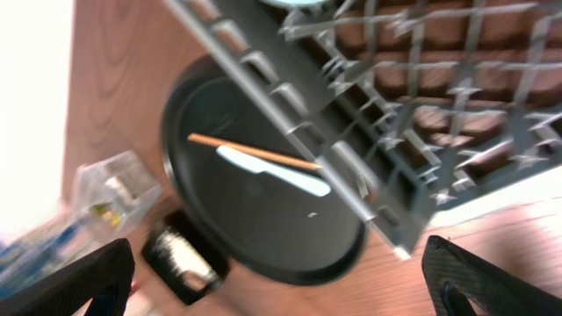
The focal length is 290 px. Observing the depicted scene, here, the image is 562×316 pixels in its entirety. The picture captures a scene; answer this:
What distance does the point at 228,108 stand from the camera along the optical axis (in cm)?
39.0

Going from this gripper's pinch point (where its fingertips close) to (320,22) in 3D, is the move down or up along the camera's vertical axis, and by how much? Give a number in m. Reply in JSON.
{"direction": "up", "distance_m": 0.143}

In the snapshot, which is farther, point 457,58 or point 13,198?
point 13,198

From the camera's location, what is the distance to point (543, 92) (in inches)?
8.33

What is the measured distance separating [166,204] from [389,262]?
18.34 inches

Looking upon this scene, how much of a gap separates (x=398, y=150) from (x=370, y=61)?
9.6cm

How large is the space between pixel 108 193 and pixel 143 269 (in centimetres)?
47.4

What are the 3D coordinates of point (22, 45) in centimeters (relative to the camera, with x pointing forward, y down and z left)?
(47.5, -18.7, 43.0)

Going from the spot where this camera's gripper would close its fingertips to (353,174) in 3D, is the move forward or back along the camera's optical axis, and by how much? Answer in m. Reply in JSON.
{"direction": "forward", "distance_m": 0.164}

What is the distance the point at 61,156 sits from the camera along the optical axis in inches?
33.02

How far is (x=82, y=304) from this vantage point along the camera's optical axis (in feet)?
0.231

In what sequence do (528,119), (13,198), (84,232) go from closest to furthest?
(528,119)
(13,198)
(84,232)

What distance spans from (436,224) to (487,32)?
7.61 inches

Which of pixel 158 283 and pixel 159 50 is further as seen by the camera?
pixel 158 283

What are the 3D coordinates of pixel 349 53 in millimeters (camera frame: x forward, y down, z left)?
(275, -100, -69)

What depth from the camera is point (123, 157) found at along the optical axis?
1.883 feet

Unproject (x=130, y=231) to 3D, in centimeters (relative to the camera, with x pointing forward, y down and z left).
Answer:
(74.7, 19.8, 39.0)

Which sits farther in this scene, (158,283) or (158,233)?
(158,283)

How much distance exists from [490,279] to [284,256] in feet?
1.415

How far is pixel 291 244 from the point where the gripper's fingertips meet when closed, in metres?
0.371

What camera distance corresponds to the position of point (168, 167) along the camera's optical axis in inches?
20.15

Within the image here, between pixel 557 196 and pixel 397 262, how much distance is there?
0.584 feet

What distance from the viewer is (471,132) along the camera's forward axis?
9.77 inches

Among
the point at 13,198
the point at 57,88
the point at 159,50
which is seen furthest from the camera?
the point at 13,198

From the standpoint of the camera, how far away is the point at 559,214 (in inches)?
9.65

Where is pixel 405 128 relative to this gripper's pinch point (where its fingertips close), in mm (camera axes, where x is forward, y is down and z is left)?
(115, -55, -94)

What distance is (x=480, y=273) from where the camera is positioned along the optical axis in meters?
0.070
